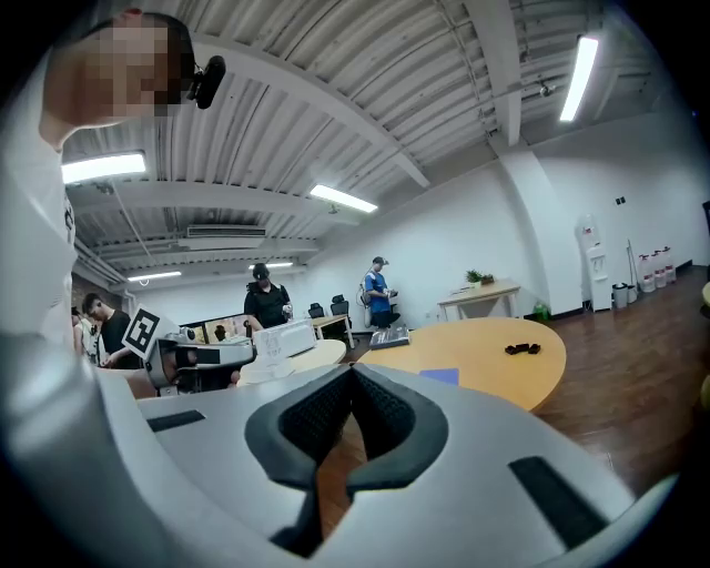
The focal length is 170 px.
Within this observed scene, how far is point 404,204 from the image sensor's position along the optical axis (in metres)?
3.073

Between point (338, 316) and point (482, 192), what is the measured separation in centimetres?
350.1

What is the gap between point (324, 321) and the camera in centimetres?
337.5

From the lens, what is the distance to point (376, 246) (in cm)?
370.8

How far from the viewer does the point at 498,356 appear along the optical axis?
503 mm

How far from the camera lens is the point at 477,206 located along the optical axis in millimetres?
2253

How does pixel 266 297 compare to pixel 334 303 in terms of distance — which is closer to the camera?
pixel 266 297

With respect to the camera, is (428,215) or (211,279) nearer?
(428,215)

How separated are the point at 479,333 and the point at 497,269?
218.7 centimetres

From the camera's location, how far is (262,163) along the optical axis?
5.743ft

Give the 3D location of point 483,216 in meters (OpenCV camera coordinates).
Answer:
(2.093, -1.046, 2.223)

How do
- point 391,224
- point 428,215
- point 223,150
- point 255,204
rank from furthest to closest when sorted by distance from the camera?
1. point 391,224
2. point 428,215
3. point 255,204
4. point 223,150

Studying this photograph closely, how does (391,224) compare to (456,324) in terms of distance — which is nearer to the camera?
(456,324)

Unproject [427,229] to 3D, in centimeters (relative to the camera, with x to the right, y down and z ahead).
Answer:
(137.4, -97.4, 289.6)

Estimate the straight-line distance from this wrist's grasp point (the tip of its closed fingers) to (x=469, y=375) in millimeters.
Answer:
622

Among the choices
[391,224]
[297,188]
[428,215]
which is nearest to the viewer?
[297,188]

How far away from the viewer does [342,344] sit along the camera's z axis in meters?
1.330

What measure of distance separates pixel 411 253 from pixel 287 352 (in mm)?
2798

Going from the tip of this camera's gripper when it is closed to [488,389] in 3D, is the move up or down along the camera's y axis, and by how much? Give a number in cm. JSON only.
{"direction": "down", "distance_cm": 27.1}

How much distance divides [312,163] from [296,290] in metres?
4.233

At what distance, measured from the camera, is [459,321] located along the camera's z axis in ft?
3.593

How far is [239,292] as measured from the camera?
4456mm

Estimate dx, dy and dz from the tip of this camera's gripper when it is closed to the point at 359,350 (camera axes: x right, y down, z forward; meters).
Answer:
(0.133, 1.314, 3.097)

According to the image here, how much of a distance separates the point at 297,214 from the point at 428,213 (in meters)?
2.355

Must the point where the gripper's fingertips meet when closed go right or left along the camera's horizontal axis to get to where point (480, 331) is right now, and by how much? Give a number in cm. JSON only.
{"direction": "right", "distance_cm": 72.8}

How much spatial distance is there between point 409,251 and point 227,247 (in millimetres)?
3777

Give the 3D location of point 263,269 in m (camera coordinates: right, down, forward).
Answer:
(-0.920, -0.127, 1.592)
